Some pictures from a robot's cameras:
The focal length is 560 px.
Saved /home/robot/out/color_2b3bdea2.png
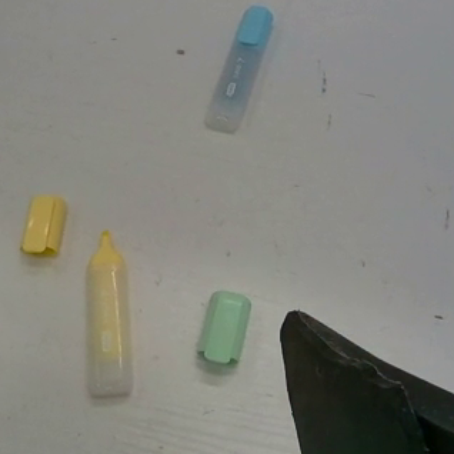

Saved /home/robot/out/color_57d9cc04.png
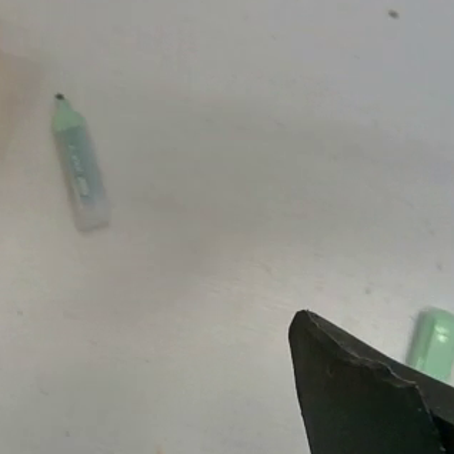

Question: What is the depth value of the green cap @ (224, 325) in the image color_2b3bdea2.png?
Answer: 31.6 centimetres.

